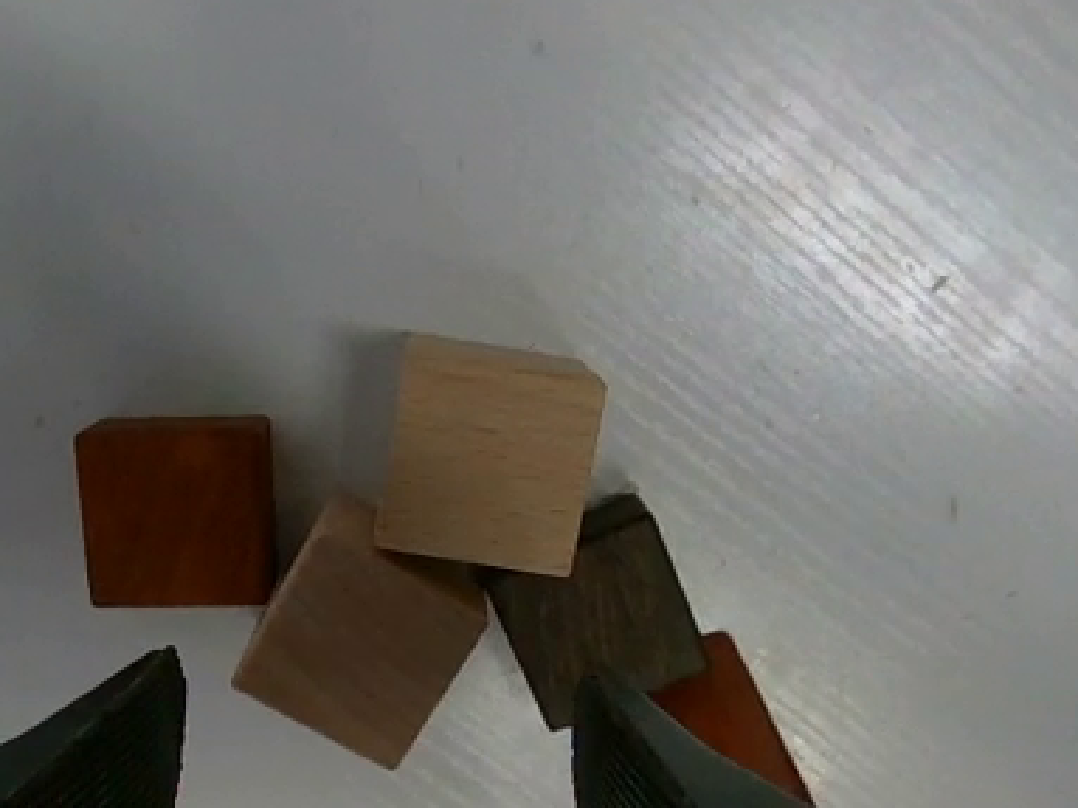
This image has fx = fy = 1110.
1. To sit in the horizontal centre of the image, should the warmer tan cube at pixel <361, 632> move right or left?
right
2. Please state whether the pale tan cube at pixel <493, 451> is down or up from the dark brown block at pixel <598, 612> in the image frame.
up
3. On the screen, to get to the pale tan cube at pixel <493, 451>, which vertical direction does the orange-red block at pixel <738, 716> need to take?
up
4. Given the location of the orange-red block at pixel <738, 716>, what camera-frame translation (left/right, up/down, forward/back) would bring the warmer tan cube at pixel <361, 632> to it? In m, please. A rough figure will do.
right 0.06 metres; down 0.02 metres; forward 0.02 metres
5. Which direction, right or left, would a robot push the dark brown block at pixel <598, 612> to get it to the warmer tan cube at pixel <361, 632>?
left
6. The reddish-brown cube at pixel <175, 510> stays where it is. Does the orange-red block at pixel <738, 716> need to move up or down in the image to get there?
up
7. hey, quick one: which side does the reddish-brown cube at pixel <175, 510> need to scoot toward to be centred horizontally in the picture?
right
8. Is the warmer tan cube at pixel <361, 632> thinner than 0.02 metres in width? Answer yes or no.
no
